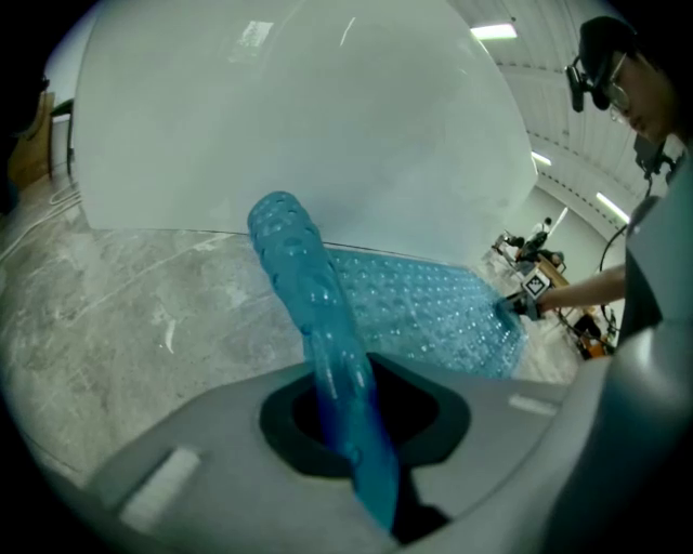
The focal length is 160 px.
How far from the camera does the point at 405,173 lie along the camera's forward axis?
0.280 m

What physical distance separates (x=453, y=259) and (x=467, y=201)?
0.245m

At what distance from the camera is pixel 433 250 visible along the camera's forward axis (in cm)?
48.6

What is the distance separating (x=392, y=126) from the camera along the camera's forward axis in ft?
0.688

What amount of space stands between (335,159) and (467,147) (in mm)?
313

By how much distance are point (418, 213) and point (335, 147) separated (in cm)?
24.3

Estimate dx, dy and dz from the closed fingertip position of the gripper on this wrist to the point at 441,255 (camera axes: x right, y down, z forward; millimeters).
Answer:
(297, -123, 414)

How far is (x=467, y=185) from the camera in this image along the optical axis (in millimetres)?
350

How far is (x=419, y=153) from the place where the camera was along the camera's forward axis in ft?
0.843

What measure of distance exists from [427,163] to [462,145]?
0.114 meters

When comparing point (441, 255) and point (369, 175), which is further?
point (441, 255)

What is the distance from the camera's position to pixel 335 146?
0.212 metres

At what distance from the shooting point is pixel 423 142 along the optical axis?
0.796 ft

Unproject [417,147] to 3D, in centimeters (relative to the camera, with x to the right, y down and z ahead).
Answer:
(12.0, -24.1, 24.8)

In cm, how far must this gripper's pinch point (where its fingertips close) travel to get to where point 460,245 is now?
59.4

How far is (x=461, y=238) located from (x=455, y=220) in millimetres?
115

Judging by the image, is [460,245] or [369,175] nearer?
[369,175]

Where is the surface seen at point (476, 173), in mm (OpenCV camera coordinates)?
(329, -273, 330)

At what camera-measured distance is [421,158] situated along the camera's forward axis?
0.266 metres

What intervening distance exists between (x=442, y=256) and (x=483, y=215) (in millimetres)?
215

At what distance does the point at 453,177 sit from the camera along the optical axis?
1.053 feet

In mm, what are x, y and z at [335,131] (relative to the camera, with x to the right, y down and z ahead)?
(-27, -215, 196)
